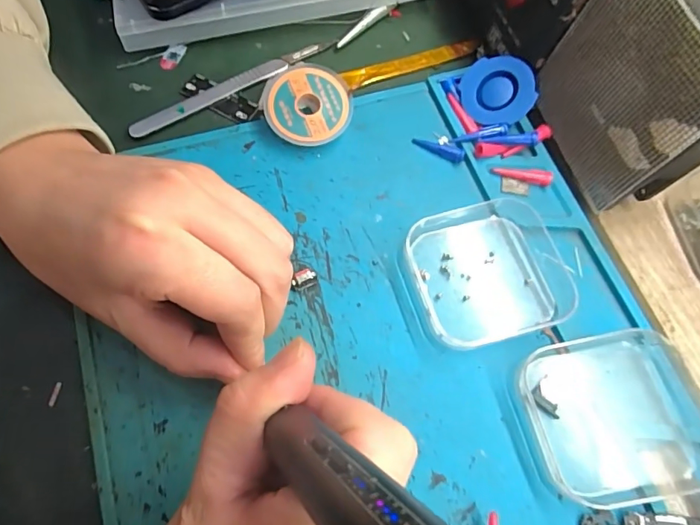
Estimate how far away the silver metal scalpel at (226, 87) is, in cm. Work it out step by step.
Endpoints: (128, 134), (322, 46)
Physical size ≈ 12.1 cm
Size in the image = √((322 − 128)² + (134 − 46)²) = 213 px
Focal length ≈ 480 px
Depth = focal length × physical size / size in the image = 480 × 12.1 / 213 = 27.3 cm
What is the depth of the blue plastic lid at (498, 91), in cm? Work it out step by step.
Endpoints: (458, 91), (537, 91)
Physical size ≈ 4.1 cm
Size in the image = 537 − 458 = 79 px
Depth = focal length × physical size / size in the image = 480 × 4.1 / 79 = 24.9 cm
